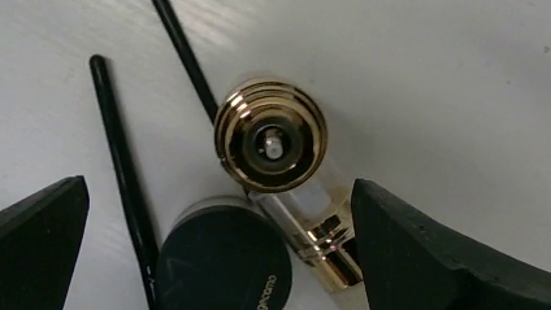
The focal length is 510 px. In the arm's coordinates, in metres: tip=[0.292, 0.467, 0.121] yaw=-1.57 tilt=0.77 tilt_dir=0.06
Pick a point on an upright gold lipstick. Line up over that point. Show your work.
Upright gold lipstick: pixel (269, 138)
Where the gripper would land: (236, 147)
Error right in the picture: about 0.016 m
Error up in the picture: about 0.016 m
Picture right, in the arm's axes = (cos(yaw), sin(yaw)) = (cos(-1.57), sin(-1.57)) = (0.001, -1.000)
Picture up, in the arm's axes = (-sin(yaw), cos(yaw)) = (1.000, 0.001)
Move = error right * picture right + error up * picture up = 0.016 * (0.001, -1.000) + 0.016 * (1.000, 0.001) = (0.016, -0.016) m
Target = tip + move = (0.292, 0.467) + (0.016, -0.016) = (0.308, 0.451) m
Length of the move = sqrt(0.016^2 + (-0.016)^2) = 0.023 m
Lined up to begin with (within 0.02 m)? 0.023 >= 0.02, so no
